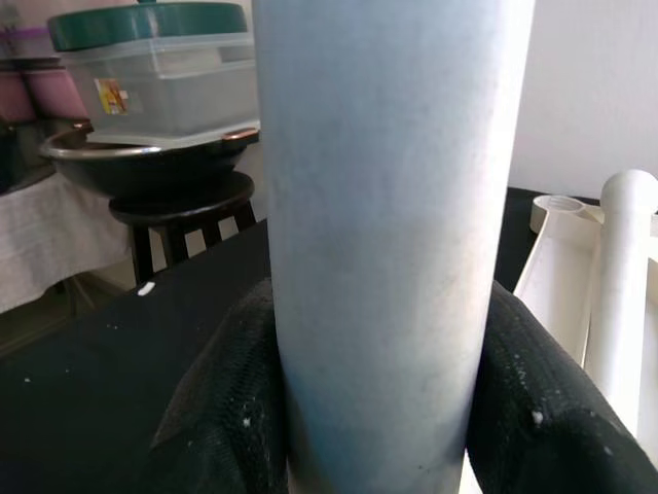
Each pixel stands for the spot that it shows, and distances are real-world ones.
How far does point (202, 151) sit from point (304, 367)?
24.00 inches

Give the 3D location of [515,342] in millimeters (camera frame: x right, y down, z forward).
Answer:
(28, 15, 63)

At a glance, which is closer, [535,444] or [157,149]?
[535,444]

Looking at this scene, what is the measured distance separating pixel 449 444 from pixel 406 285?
31 millimetres

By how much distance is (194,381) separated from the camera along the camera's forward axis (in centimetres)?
6.2

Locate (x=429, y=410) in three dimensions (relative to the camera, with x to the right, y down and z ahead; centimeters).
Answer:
(1.5, 2.5, 6.1)

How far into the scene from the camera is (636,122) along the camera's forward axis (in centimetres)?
51.8

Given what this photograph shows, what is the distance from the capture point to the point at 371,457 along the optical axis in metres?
0.063

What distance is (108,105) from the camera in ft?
2.104

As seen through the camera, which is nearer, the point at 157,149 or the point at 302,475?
the point at 302,475

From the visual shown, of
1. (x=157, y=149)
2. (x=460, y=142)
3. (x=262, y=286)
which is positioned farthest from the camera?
(x=157, y=149)

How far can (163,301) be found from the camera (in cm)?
40.2

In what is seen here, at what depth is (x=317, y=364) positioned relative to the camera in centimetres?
6.0

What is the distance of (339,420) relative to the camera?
0.203ft

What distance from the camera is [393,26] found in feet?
0.159

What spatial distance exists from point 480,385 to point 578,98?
601 mm

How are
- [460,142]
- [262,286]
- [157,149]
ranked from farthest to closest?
[157,149] > [262,286] > [460,142]

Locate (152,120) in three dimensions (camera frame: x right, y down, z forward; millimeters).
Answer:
(-256, -172, 592)

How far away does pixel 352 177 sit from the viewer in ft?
0.172

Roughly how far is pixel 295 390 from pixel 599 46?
0.618 meters

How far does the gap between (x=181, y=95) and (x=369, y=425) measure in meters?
0.605

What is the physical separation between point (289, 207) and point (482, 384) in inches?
1.63

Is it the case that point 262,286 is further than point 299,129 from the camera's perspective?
Yes
